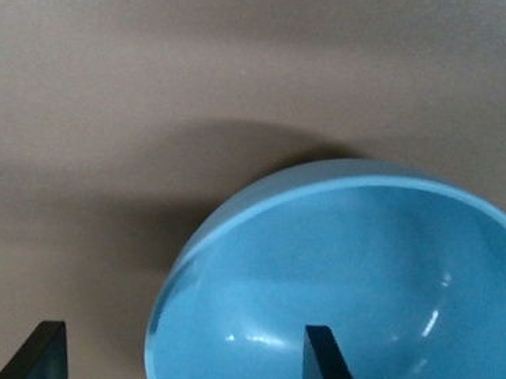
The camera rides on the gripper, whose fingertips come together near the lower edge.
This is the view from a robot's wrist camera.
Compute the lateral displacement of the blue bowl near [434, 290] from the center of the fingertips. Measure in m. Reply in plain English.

The left/right gap between the gripper fingers and the blue bowl near [434, 290] measures 0.099 meters to the right.

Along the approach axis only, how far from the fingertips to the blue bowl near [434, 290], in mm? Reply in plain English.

The blue bowl near [434, 290] lies ahead of the gripper tips, along the gripper axis, by 54 millimeters.

